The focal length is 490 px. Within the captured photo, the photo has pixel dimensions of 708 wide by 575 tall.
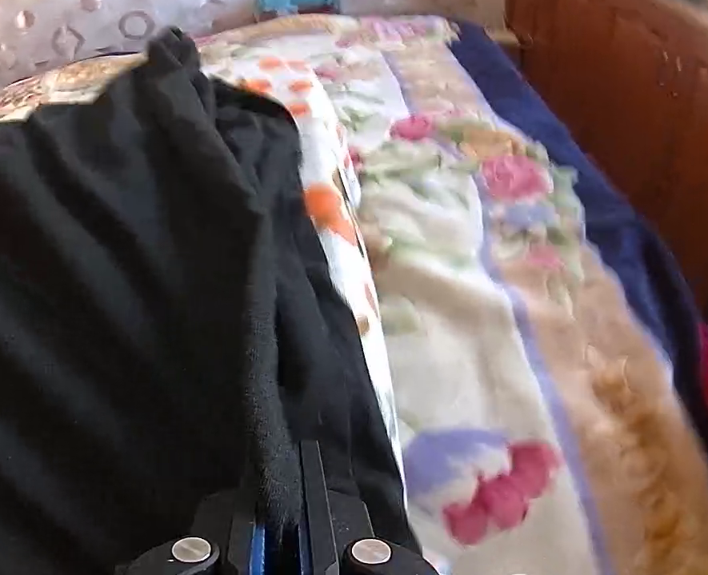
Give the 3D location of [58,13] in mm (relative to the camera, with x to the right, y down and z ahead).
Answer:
(-1246, -1268, 1678)

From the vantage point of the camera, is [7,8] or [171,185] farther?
[7,8]

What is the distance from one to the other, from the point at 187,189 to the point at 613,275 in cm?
55.5

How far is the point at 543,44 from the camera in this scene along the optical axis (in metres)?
1.664

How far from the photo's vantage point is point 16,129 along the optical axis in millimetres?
233

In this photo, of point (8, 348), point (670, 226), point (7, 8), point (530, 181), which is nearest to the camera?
point (8, 348)

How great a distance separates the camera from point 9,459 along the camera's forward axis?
0.136 meters

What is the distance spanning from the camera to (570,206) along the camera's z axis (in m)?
0.676

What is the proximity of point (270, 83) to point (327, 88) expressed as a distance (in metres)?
0.642

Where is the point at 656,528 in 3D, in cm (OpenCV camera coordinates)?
(27.8, 20.0, 34.3)

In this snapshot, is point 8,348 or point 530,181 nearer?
point 8,348

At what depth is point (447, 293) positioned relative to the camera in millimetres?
533

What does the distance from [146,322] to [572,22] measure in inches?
70.85

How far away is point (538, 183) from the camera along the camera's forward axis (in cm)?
71.4

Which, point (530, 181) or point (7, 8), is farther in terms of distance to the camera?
point (7, 8)

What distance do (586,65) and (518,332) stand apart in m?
1.356

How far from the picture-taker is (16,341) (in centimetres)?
15.9

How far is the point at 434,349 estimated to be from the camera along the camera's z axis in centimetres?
48.8

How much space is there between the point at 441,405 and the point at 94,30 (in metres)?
2.200

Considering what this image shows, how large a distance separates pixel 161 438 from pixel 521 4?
7.162 feet

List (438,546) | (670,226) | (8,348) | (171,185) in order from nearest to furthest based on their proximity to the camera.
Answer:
1. (8,348)
2. (171,185)
3. (438,546)
4. (670,226)

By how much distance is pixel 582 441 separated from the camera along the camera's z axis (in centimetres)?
42.4

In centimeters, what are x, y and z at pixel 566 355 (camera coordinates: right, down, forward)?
(23.0, 6.8, 49.9)
